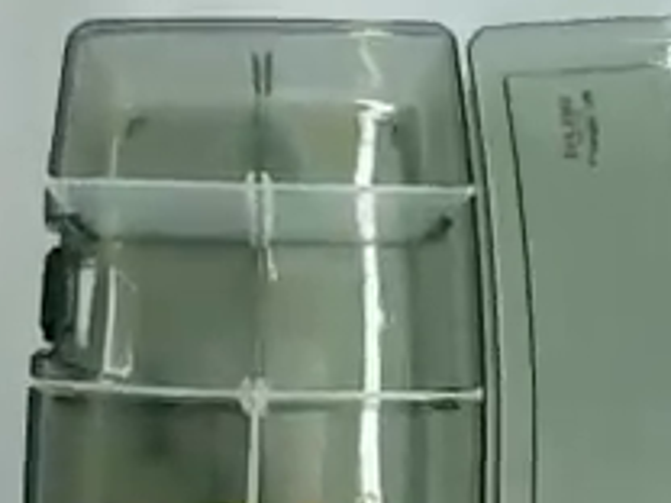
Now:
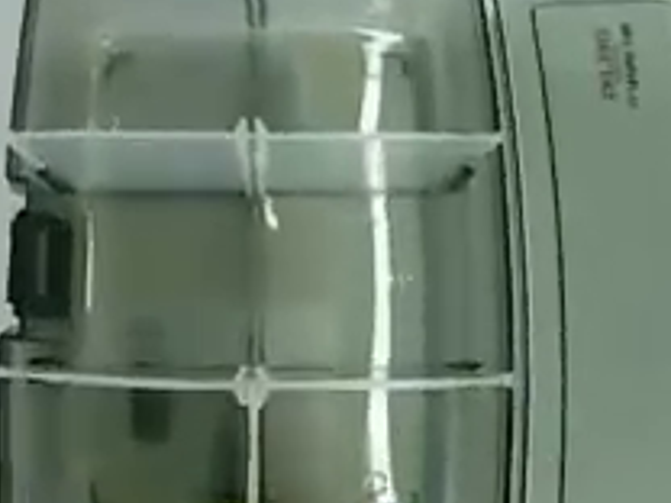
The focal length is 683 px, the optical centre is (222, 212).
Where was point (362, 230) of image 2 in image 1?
[355, 274]
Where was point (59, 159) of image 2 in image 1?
[88, 205]
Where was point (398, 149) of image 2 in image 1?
[386, 201]
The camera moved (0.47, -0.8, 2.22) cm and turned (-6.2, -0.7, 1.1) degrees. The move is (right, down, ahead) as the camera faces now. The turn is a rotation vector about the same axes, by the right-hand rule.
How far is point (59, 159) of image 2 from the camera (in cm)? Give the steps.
In image 1: (88, 205)
Lens distortion: small
Without the rotation = (88, 205) rotated by (6.2, 0.7, -1.1) degrees = (95, 133)
Shift in x = 95 - 59 = 36 px
Pixels from centre = 95 - 222 = -127 px
Depth = (focal length * move right - pixels from centre * move ahead) / shift = (683 * 0.47 - (-127) * 2.22) / 36 = (321.01 - (-281.94)) / 36 = 602.95 / 36 = 16.7 cm
